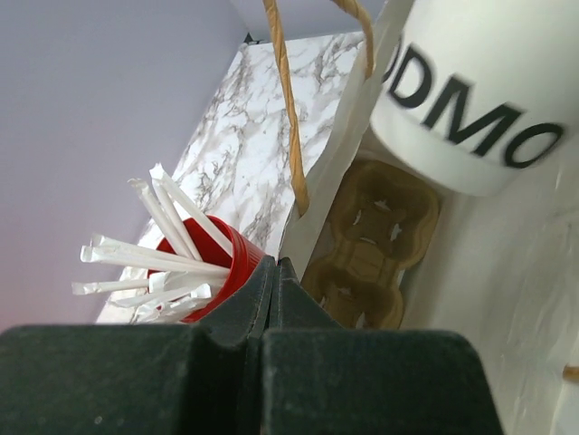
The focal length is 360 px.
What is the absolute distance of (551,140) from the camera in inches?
4.34

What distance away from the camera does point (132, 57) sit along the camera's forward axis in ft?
1.881

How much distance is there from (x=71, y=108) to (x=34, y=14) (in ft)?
0.384

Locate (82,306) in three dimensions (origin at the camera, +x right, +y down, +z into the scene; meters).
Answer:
(-0.339, 0.138, 0.570)

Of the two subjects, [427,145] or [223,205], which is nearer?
[427,145]

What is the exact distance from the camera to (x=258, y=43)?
752 mm

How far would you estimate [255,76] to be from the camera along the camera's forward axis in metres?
0.690

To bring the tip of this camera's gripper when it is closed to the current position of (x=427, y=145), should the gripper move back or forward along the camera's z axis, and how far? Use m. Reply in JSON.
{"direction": "back", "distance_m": 0.026}

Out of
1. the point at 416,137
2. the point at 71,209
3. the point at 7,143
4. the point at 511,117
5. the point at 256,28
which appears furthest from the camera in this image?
the point at 256,28

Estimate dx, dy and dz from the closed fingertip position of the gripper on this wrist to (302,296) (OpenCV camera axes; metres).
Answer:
(0.009, 0.002, -0.049)

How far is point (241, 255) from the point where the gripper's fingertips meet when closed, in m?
0.189

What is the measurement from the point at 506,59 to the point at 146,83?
0.621 meters

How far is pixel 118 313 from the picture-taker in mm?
571

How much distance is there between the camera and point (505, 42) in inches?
3.70

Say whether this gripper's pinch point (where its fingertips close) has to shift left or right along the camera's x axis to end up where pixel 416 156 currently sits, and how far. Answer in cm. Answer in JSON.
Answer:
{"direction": "right", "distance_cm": 5.2}

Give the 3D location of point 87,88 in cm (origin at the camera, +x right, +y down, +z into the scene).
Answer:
(-30.5, -19.8, 52.2)

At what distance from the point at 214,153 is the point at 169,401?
63.7cm

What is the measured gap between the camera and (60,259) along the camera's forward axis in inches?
20.82

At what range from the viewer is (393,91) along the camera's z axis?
5.06 inches

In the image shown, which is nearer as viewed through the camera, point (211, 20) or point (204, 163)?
point (204, 163)

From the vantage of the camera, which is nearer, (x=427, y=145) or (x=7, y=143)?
(x=427, y=145)

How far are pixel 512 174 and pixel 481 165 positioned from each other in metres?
0.014

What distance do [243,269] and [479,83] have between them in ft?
0.868

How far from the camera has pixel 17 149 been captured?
0.462m

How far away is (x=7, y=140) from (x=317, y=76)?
0.466 m

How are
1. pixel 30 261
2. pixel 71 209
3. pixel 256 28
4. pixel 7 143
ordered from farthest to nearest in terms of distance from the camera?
pixel 256 28, pixel 71 209, pixel 30 261, pixel 7 143

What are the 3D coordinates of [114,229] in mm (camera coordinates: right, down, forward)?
(-300, 13, 595)
